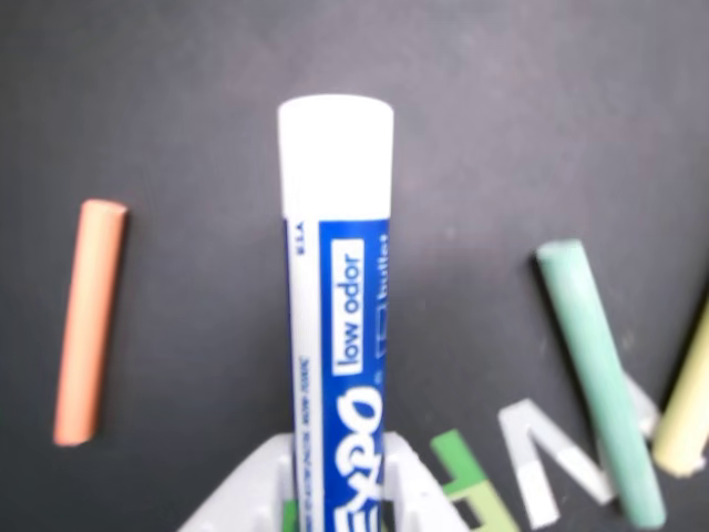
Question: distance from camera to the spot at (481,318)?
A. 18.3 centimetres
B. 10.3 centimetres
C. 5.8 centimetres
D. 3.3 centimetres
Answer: B

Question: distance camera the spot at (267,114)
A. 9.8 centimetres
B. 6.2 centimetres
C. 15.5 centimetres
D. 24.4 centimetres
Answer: A

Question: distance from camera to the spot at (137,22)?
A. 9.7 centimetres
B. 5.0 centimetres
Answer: A

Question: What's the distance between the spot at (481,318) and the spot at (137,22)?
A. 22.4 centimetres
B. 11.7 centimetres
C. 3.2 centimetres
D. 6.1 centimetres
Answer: B

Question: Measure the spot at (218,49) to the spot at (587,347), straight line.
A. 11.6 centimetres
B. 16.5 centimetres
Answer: A

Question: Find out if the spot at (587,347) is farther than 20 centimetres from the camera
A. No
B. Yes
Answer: A

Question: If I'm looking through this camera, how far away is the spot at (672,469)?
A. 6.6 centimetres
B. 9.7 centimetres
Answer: B

